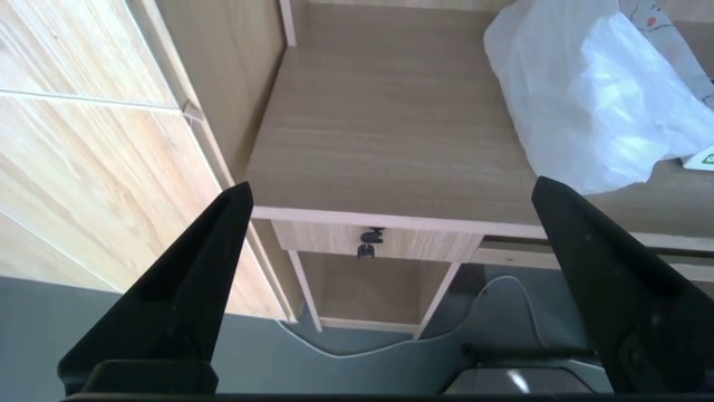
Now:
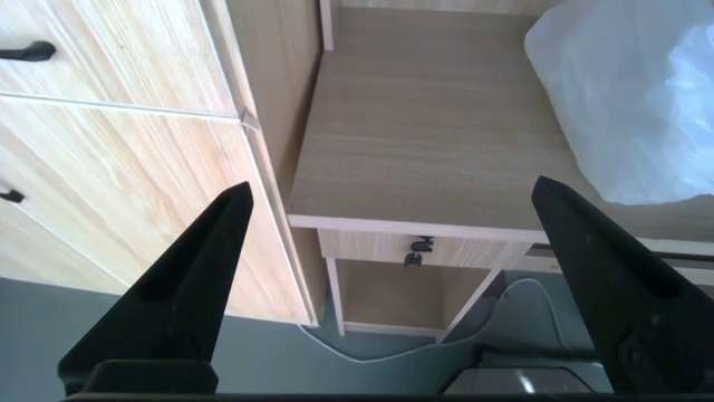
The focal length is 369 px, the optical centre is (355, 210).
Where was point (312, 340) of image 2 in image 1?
[291, 335]
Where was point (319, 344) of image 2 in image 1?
[297, 340]
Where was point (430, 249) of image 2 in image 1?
[380, 240]
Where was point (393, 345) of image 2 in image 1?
[370, 341]
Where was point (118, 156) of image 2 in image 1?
[72, 148]
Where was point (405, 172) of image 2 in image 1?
[355, 164]
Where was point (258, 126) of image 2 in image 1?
[203, 117]
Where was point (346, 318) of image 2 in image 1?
[321, 314]
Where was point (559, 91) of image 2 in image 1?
[509, 85]
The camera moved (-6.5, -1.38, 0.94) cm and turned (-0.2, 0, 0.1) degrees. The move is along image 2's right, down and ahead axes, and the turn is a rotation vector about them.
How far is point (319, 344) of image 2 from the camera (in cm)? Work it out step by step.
In image 1: (297, 340)
Lens distortion: small
Without the rotation = (297, 340) rotated by (0.2, 0, -0.1) degrees = (297, 339)
Shift in x = 297 − 319 = -22 px
Pixels from centre = 297 − 355 = -58 px
Depth = (focal length × move right − pixels from centre × move ahead) ÷ shift = (369 × (-6.5) − (-58) × 0.94) ÷ (-22) = (-2398.5 − (-54.52)) ÷ (-22) = -2343.98 ÷ (-22) = 106.5 cm
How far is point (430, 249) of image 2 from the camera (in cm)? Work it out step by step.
In image 1: (380, 240)
Lens distortion: small
Without the rotation = (380, 240) rotated by (0.2, 0, -0.1) degrees = (380, 239)
Shift in x = 380 − 430 = -50 px
Pixels from centre = 380 − 355 = 25 px
Depth = (focal length × move right − pixels from centre × move ahead) ÷ shift = (369 × (-6.5) − 25 × 0.94) ÷ (-50) = (-2398.5 − 23.5) ÷ (-50) = -2422 ÷ (-50) = 48.4 cm
